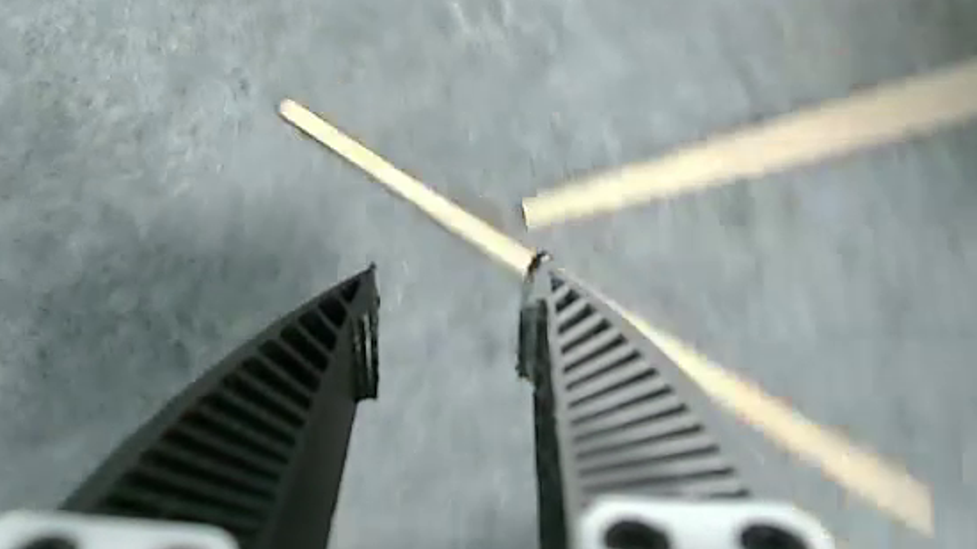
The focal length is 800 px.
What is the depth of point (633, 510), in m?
0.075
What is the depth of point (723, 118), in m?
0.198
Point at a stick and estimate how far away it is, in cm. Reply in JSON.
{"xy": [910, 107], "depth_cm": 18.8}
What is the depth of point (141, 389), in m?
0.244
